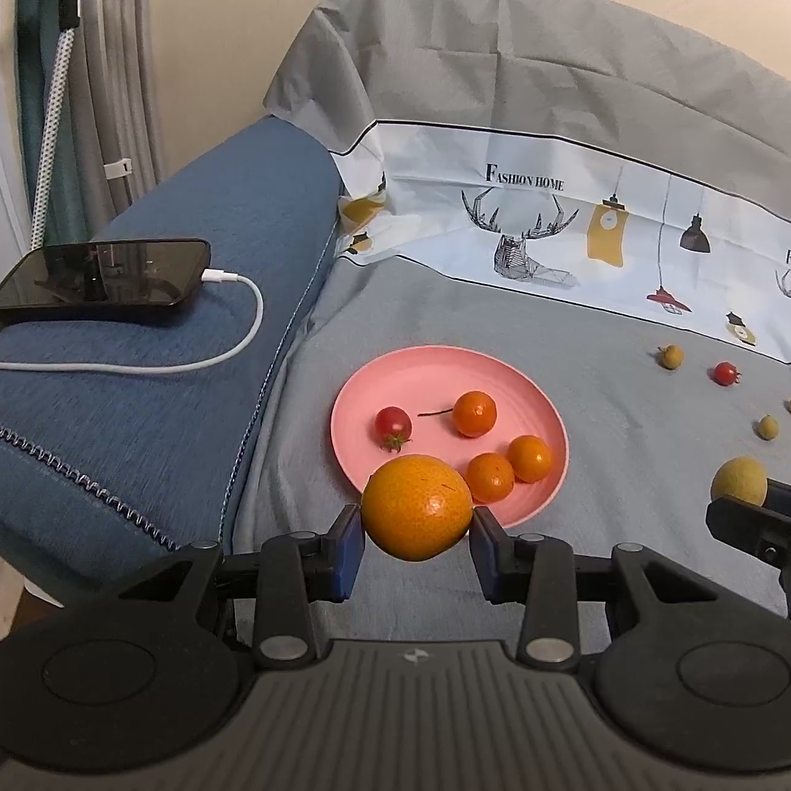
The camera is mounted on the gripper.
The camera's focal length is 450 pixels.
Horizontal direction for moving the blue cushion at 84,476 to the orange at 416,504? (left/right) Answer: right
To drag the orange at 416,504 across to the phone, does it go up or down in the image? Answer: up
Using the orange at 416,504 as the baseline, is the phone closer to the camera or farther from it? Answer: farther
